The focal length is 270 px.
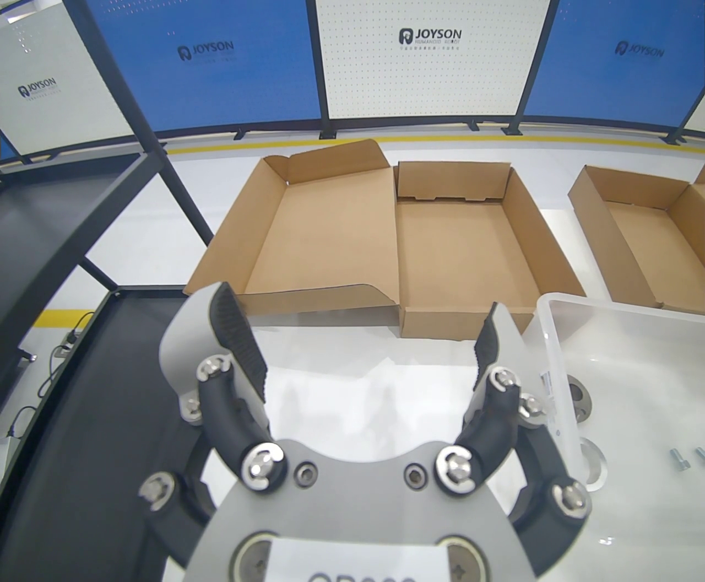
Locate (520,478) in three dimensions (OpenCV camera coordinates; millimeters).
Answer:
(163, 177, 237)

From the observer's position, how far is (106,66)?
0.285m

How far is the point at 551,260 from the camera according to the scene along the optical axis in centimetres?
34.7

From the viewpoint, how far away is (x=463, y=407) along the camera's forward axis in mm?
283

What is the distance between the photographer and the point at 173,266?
45.17 inches

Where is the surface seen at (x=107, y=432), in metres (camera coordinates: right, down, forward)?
(-0.447, 0.260, 0.454)

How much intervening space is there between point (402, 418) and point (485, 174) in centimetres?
43.6

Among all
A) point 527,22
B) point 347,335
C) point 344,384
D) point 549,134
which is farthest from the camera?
point 549,134

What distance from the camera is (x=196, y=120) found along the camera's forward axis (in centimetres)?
169.3

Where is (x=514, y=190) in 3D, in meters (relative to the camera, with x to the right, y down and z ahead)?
(0.285, -0.175, 0.445)

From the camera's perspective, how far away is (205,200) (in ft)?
4.573

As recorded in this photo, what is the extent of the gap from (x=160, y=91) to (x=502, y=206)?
2.101m

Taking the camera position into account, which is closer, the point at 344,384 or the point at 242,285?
the point at 344,384

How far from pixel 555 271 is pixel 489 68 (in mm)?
1887

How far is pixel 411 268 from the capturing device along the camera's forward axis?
1.321ft

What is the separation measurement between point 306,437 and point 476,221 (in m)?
0.430

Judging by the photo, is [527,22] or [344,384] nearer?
[344,384]

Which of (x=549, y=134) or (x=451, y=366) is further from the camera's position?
(x=549, y=134)

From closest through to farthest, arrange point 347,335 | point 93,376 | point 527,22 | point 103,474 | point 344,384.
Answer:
1. point 344,384
2. point 347,335
3. point 103,474
4. point 93,376
5. point 527,22

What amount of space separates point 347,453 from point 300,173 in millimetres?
444

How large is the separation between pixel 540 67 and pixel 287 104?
1.596m

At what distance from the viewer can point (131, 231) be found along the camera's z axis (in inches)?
51.28

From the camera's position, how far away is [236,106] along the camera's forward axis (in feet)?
5.379
